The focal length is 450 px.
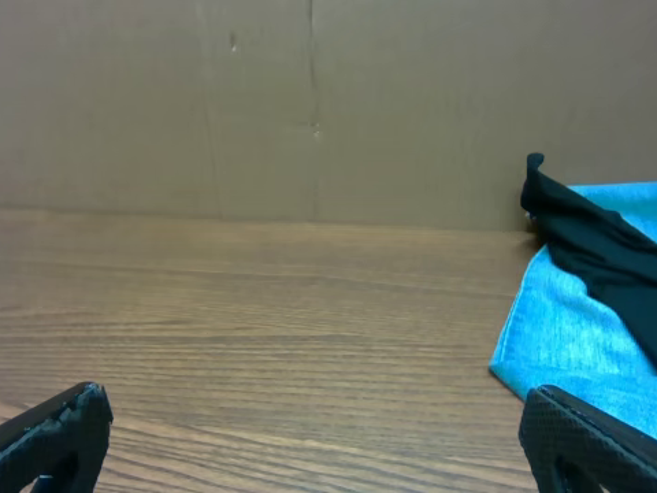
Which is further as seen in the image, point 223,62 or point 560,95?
point 223,62

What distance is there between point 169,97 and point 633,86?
0.565 m

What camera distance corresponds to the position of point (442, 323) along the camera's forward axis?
424 millimetres

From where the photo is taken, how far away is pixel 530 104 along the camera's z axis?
0.531m

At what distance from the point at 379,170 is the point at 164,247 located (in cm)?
30.1

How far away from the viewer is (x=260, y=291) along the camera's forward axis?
0.477 m

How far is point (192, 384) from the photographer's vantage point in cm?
35.3

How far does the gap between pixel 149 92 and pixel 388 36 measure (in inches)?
12.62

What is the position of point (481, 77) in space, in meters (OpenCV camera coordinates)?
(0.179, -0.199, 0.525)

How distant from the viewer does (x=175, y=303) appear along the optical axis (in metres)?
0.456

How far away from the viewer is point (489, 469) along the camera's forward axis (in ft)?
0.935

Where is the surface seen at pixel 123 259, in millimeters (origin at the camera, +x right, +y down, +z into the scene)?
(-256, 16, 546)

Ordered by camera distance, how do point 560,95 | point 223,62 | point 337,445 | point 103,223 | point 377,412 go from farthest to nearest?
1. point 103,223
2. point 223,62
3. point 560,95
4. point 377,412
5. point 337,445

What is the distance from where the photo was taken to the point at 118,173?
0.651 metres

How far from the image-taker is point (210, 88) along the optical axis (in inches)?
22.64

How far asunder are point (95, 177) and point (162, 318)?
0.344 meters

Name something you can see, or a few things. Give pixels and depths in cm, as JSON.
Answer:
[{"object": "cardboard wall", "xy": [290, 95], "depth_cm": 56.4}]

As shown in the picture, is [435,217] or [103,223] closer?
[435,217]
